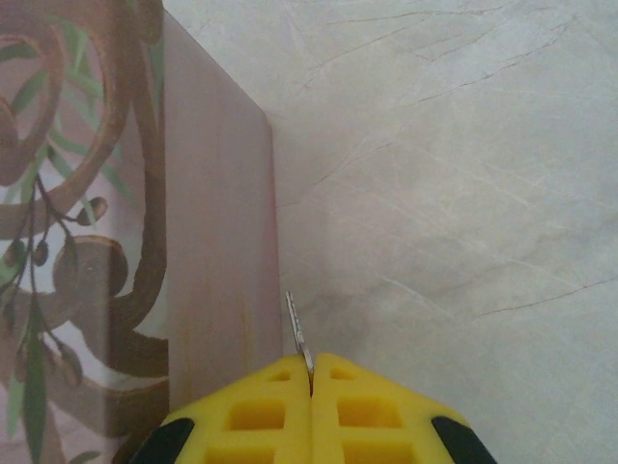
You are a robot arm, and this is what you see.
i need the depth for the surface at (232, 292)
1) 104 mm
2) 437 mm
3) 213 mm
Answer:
1
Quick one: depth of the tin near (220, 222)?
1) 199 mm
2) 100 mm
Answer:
2
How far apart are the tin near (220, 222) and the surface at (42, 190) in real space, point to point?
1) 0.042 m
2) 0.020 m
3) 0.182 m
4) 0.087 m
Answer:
1
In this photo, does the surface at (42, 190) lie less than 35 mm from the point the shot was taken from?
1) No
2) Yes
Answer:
1
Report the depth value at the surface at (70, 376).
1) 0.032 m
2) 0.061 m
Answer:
2
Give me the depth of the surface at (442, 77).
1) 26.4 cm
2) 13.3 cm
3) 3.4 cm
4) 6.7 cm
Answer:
2
